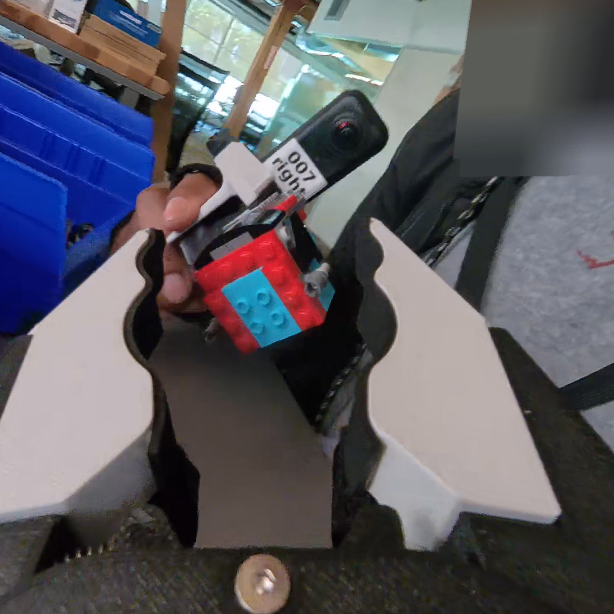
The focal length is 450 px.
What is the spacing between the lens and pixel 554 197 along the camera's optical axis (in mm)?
263

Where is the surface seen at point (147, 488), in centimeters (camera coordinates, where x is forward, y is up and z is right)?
(7.3, -2.9, -2.6)

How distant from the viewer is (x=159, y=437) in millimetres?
71

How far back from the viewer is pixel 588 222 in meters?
0.25

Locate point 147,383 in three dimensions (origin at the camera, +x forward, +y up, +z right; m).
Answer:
(0.078, -0.014, -0.029)

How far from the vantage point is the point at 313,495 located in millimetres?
284

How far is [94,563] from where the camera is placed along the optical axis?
0.05 m

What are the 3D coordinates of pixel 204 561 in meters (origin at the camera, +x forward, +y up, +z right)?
(0.053, -0.029, -0.012)

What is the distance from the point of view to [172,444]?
0.813 ft

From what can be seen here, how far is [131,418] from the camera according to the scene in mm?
72

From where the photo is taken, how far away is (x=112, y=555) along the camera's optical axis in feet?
0.17

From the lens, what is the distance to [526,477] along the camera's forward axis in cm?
7.0
